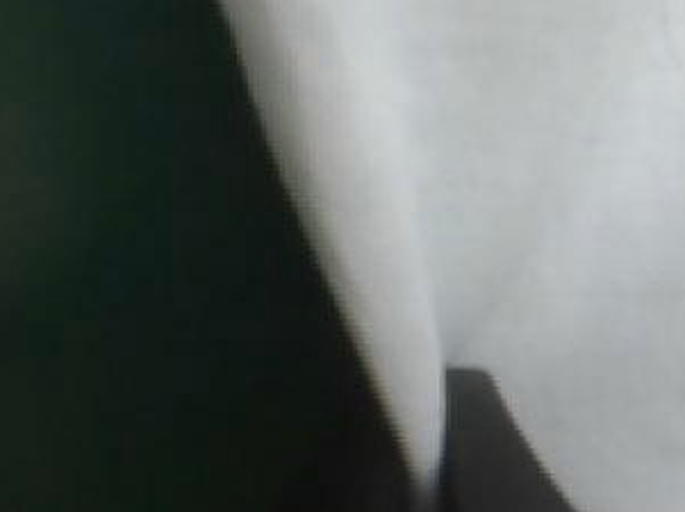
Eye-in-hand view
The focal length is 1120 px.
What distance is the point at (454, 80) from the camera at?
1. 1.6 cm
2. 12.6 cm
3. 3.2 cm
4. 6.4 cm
2.
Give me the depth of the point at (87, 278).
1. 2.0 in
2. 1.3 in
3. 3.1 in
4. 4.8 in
4.
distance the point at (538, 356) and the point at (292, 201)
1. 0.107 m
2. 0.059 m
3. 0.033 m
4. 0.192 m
3.
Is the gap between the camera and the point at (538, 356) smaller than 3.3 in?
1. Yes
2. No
2.
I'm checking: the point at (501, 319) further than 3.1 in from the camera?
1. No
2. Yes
2.
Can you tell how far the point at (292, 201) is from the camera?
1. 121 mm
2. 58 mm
1.
